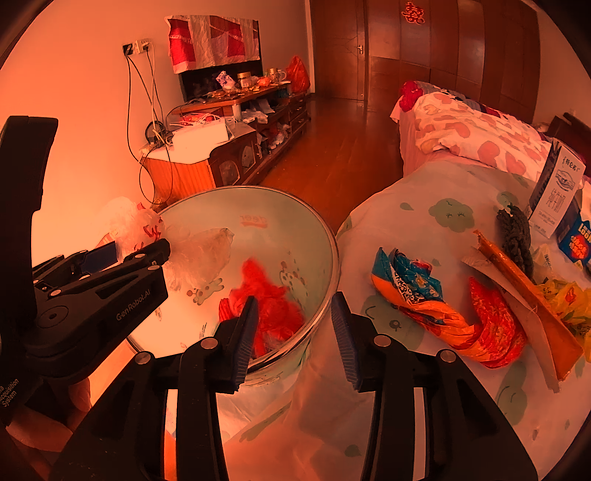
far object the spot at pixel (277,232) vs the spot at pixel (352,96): spot at pixel (352,96)
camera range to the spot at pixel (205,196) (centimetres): 26
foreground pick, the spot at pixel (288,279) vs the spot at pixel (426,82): spot at pixel (288,279)
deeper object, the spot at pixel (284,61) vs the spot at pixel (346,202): spot at pixel (284,61)
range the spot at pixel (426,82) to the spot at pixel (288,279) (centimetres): 330
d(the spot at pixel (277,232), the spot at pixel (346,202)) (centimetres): 99
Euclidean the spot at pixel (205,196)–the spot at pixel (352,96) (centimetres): 378
